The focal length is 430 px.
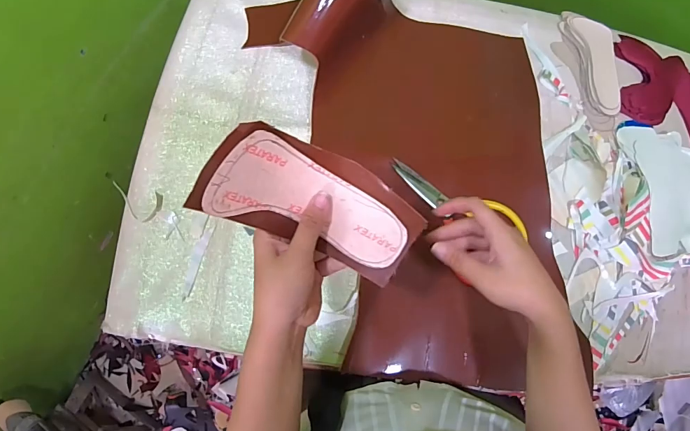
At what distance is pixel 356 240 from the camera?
359 millimetres

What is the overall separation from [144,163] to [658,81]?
863 mm

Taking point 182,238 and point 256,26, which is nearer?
point 182,238

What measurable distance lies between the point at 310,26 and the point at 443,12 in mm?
248

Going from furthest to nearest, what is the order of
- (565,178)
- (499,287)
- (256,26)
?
(256,26), (565,178), (499,287)

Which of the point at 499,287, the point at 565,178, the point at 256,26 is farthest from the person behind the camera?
the point at 256,26

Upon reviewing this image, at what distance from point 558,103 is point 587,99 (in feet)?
0.164

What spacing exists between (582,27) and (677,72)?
23.5 centimetres

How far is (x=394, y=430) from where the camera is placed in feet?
1.240

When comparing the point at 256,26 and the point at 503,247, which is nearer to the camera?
the point at 503,247

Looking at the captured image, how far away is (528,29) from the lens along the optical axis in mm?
616

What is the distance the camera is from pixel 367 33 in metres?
0.590

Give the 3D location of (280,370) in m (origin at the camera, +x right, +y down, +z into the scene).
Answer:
(-0.053, 0.128, 0.337)

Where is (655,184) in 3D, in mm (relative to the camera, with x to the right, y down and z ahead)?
(472, -42, 533)

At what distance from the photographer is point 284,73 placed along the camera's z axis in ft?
2.054

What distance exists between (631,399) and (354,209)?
3.843 ft

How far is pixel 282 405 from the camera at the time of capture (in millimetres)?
341

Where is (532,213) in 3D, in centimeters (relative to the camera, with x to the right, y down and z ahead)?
(25.0, -0.2, 54.1)

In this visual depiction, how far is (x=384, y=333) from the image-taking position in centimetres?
52.0

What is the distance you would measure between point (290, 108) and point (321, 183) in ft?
0.985

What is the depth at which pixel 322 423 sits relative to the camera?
41.6 cm

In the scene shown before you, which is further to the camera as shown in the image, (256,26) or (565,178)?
(256,26)

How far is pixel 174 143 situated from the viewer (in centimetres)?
59.2
